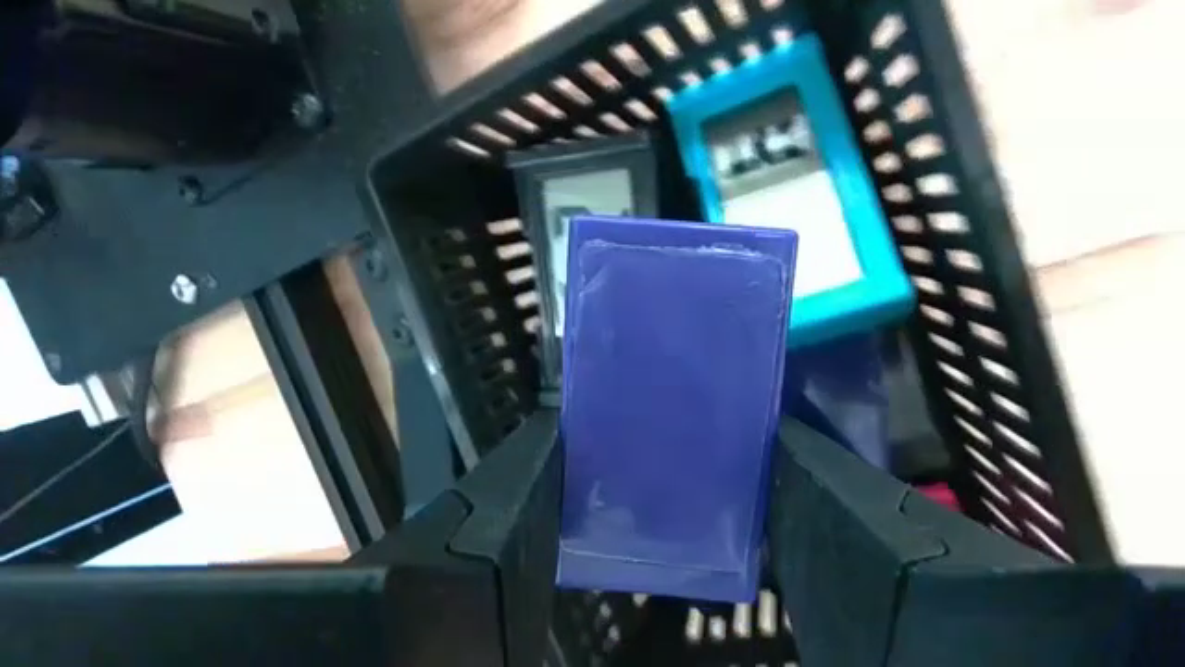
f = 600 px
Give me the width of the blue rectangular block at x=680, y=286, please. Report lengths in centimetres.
3.1 cm

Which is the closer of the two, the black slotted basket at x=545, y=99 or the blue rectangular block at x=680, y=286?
the blue rectangular block

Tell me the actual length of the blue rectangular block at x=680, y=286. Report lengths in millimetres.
57 mm

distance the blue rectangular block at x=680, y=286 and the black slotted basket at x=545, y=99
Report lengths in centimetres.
6.4 cm

